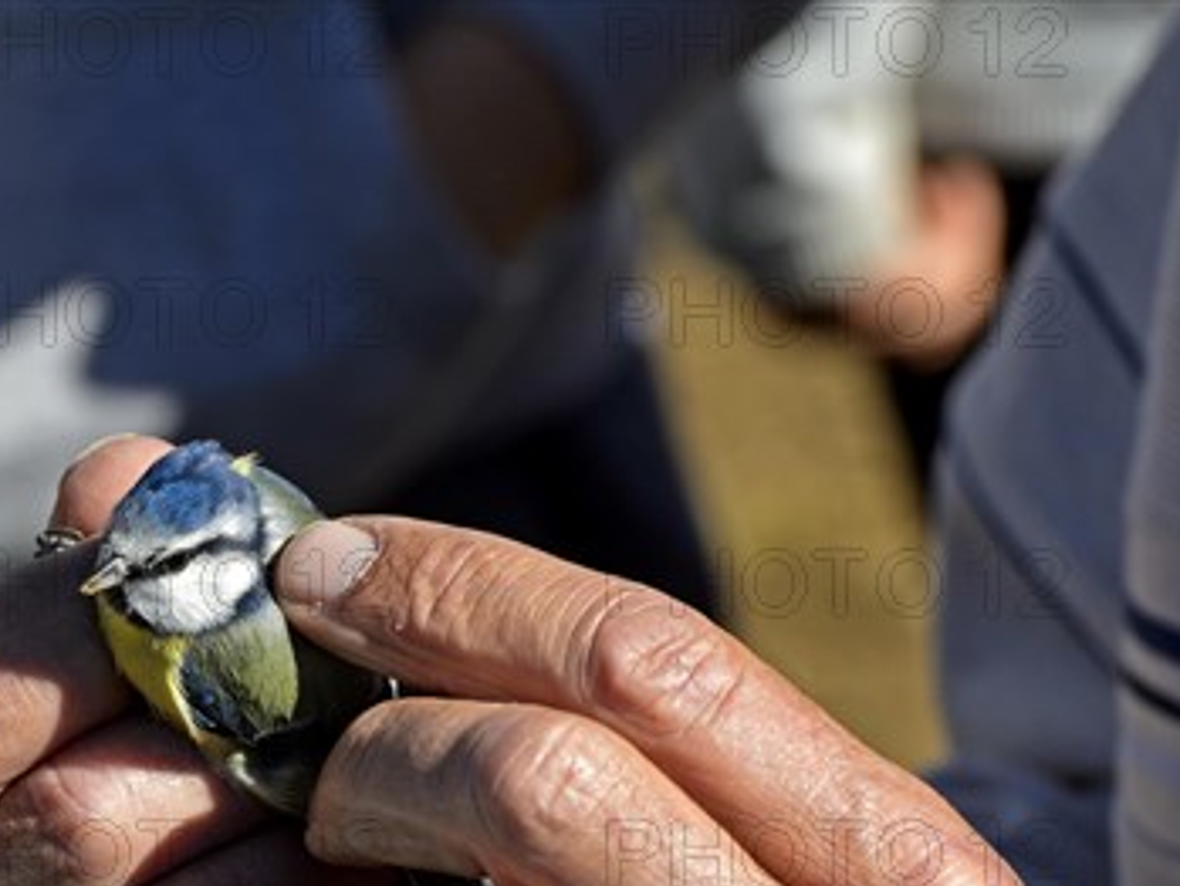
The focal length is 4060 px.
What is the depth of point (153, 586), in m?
0.46
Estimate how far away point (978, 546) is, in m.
0.61
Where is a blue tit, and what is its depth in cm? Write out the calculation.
Pixel: (224, 620)
Edges: (157, 464), (302, 813)
Size in pixels = sqrt((302 - 157)**2 + (813 - 464)**2) = 378 px
Real size ~ 4.3 cm
Depth = focal length * real size / size in pixels = 4060 * 4.3 / 378 = 46.2 cm
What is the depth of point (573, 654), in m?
0.44
